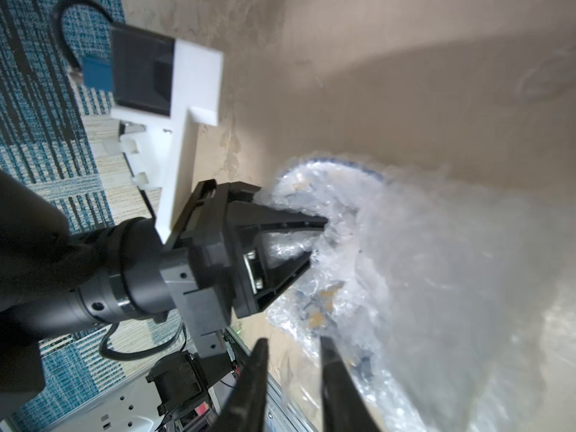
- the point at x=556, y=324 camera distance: 107 millimeters
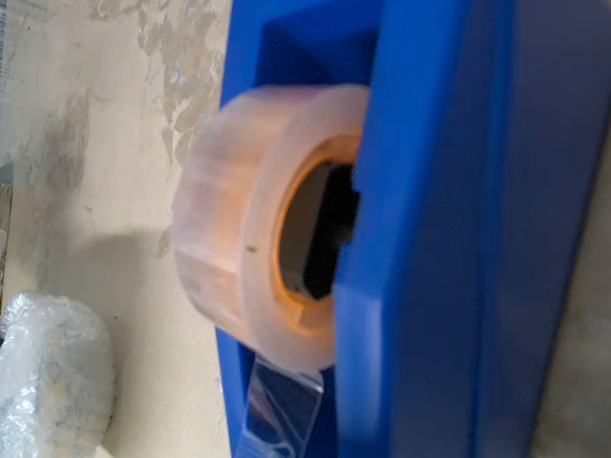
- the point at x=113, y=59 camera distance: 323 millimeters
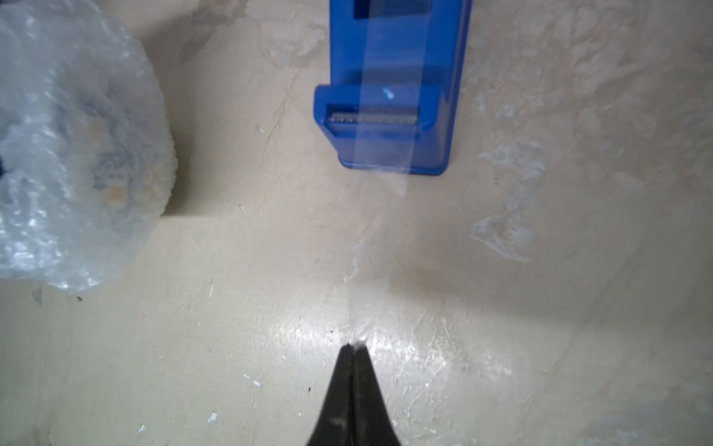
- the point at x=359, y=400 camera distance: 68 millimeters
